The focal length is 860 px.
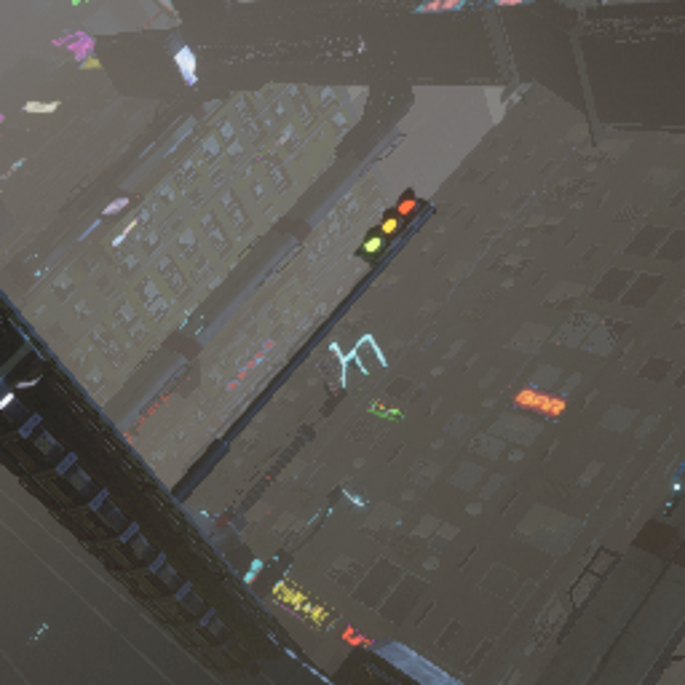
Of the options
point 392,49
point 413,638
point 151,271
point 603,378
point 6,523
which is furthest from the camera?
point 151,271

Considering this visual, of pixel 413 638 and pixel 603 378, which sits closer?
pixel 413 638

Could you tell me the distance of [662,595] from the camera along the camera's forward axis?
2678 centimetres

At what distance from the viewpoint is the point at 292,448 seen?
103 ft

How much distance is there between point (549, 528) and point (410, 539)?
5.46 meters

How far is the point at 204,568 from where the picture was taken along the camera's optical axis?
20.9 meters

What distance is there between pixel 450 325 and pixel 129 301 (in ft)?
125

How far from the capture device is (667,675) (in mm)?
47296

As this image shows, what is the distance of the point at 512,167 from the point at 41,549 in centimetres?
3549

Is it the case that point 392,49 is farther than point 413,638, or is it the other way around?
point 392,49

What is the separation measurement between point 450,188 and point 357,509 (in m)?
21.7

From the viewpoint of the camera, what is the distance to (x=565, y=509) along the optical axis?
124 ft

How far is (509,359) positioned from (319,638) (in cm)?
1648

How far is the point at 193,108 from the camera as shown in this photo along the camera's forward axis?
204 ft

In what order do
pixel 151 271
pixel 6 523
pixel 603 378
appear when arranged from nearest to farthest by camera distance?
pixel 6 523 < pixel 603 378 < pixel 151 271

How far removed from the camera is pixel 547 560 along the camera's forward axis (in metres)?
36.5

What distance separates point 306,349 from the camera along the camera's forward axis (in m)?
21.6

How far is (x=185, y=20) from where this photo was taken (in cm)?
5742

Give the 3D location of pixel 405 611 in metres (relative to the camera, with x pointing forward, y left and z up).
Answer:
(35.26, -2.17, -10.76)

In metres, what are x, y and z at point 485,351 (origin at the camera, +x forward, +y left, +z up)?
(44.97, -6.48, -0.55)

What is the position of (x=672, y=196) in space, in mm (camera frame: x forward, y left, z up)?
(46504, -15107, 6916)

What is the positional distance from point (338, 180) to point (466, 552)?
21619 millimetres
